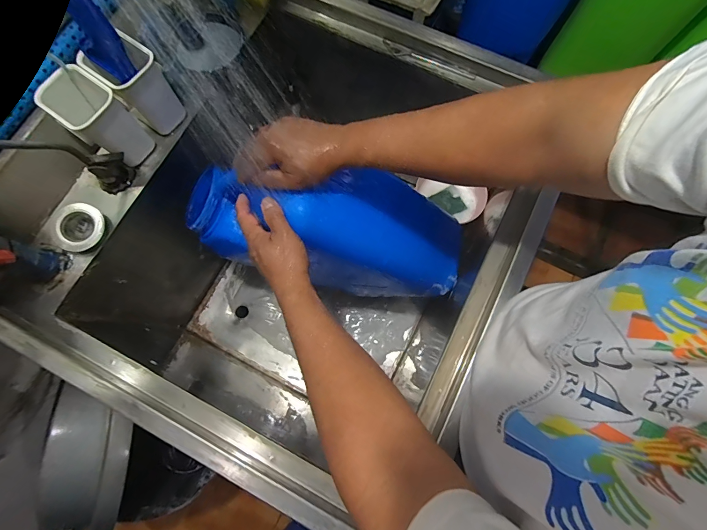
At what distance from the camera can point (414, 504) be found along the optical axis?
0.840 feet

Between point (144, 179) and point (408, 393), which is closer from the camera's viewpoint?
point (144, 179)

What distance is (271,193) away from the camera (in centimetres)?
43.0

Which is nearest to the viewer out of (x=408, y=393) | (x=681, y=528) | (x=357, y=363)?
(x=681, y=528)

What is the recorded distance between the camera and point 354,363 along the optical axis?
0.341 meters

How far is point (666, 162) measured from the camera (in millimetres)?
213

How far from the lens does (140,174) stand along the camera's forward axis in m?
0.553

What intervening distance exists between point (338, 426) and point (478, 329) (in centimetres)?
26.5

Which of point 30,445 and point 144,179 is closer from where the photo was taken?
point 144,179

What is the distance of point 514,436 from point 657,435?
9.5 centimetres

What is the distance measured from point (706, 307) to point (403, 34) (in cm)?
57.4

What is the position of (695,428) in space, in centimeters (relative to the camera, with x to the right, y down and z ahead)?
(18.1, 8.6, 18.2)

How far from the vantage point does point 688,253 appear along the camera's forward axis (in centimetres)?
20.2

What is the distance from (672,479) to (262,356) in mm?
806

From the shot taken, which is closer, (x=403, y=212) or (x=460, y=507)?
(x=460, y=507)

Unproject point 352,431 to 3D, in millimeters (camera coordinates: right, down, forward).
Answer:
(-1, 141, 291)

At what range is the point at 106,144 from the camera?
48.9 centimetres

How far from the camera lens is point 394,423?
30.2 cm

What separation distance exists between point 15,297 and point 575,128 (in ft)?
2.363

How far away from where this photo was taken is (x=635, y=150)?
0.748 ft

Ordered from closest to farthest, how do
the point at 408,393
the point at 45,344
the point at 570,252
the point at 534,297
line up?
the point at 534,297 → the point at 45,344 → the point at 408,393 → the point at 570,252

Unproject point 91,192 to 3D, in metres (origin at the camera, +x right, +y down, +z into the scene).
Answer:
(-0.408, -0.112, 0.534)

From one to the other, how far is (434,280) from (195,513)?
1226mm
